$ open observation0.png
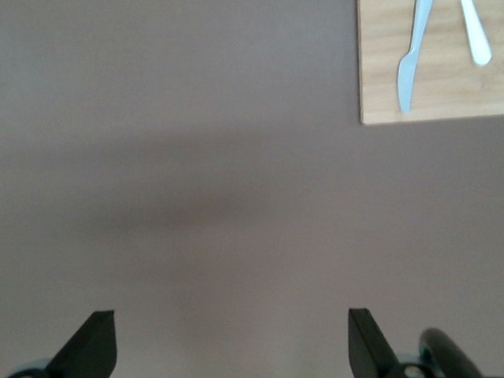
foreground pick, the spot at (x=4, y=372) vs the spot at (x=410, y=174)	the spot at (x=410, y=174)
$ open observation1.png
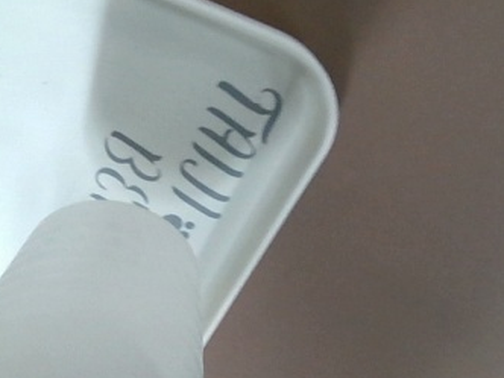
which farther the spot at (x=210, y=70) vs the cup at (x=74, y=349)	the spot at (x=210, y=70)
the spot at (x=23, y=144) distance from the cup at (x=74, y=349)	11.8 cm
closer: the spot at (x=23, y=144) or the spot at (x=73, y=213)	the spot at (x=73, y=213)
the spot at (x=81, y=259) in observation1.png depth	15.4 cm
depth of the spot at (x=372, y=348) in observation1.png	29.4 cm
